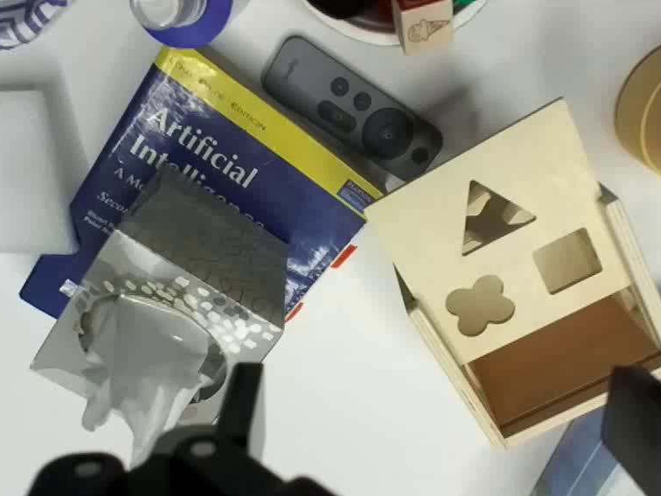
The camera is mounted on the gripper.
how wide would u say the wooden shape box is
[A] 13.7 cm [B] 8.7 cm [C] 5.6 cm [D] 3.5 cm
A
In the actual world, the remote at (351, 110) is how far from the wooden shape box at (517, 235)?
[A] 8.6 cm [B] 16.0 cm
B
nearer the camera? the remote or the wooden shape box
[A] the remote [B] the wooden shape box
B
